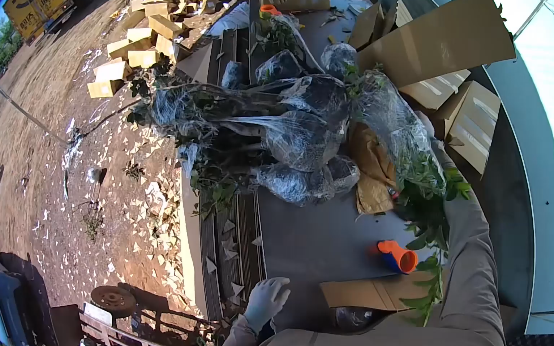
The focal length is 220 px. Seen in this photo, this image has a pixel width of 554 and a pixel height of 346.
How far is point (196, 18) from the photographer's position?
7.019 ft

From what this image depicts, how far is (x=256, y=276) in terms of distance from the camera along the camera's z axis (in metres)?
0.858

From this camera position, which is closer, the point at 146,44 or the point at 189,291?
the point at 189,291

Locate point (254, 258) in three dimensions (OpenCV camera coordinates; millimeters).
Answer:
(-98, 359, 887)

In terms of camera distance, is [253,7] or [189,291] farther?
[189,291]

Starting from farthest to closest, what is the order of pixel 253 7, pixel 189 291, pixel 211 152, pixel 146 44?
pixel 146 44 → pixel 189 291 → pixel 253 7 → pixel 211 152

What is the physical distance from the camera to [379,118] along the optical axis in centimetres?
40.0

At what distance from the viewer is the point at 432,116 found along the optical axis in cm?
63.1

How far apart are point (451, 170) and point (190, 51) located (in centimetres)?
230.4

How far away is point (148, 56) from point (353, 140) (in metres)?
2.228

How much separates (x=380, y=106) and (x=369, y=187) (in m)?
0.373

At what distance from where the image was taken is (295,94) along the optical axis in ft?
1.699

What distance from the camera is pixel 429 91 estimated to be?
0.672 meters

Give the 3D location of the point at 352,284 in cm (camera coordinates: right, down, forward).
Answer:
(22.8, 34.0, 59.1)

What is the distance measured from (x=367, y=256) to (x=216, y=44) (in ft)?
4.919

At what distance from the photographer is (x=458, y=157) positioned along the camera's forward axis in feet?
2.059

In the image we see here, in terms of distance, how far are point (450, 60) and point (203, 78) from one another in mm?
1282

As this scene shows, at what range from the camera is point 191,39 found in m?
2.006

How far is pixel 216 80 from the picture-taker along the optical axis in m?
1.204

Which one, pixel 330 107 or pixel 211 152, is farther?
pixel 211 152

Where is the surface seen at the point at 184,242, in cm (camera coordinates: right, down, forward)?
(-65.6, 48.0, 140.6)

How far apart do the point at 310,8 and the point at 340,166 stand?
1021 mm

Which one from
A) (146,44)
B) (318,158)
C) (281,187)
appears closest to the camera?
(318,158)
